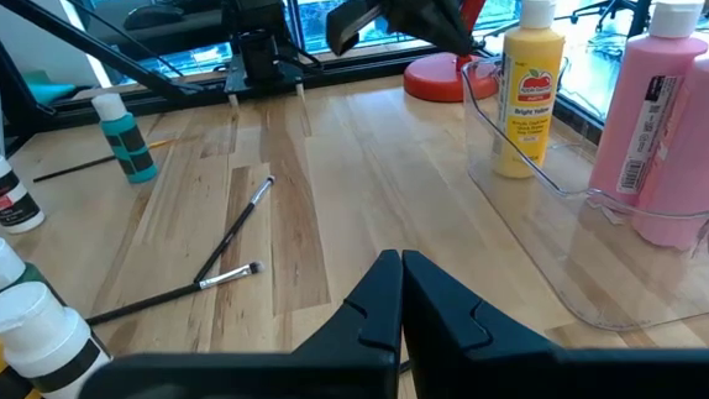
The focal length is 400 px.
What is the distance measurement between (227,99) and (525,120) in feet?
1.565

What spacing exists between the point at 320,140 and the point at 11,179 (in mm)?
316

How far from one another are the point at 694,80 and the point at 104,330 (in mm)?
438

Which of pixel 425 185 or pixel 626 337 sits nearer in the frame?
pixel 626 337

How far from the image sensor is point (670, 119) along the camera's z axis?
0.887 ft

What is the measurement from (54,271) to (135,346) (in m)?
0.140

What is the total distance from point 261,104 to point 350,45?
0.305 metres

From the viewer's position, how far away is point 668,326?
0.251 metres

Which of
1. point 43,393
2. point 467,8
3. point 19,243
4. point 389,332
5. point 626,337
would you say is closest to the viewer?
point 389,332

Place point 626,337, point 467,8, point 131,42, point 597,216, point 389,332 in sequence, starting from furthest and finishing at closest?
1. point 131,42
2. point 467,8
3. point 597,216
4. point 626,337
5. point 389,332

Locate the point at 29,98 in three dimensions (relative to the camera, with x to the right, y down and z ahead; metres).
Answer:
(-0.482, -0.150, 0.602)

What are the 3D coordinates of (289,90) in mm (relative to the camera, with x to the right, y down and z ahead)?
(-106, -178, 659)

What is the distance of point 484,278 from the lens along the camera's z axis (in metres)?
0.302

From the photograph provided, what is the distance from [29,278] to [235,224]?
0.547 feet

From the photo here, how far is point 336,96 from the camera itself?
24.70 inches

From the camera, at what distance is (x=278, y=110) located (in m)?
0.604

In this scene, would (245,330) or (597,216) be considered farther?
(597,216)

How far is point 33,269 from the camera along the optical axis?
0.246 metres

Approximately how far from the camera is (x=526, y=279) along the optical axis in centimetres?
29.6

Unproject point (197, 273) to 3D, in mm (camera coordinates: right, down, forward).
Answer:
(-132, 62, 341)

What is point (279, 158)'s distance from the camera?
486 mm

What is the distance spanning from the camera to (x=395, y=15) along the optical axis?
34.6 centimetres
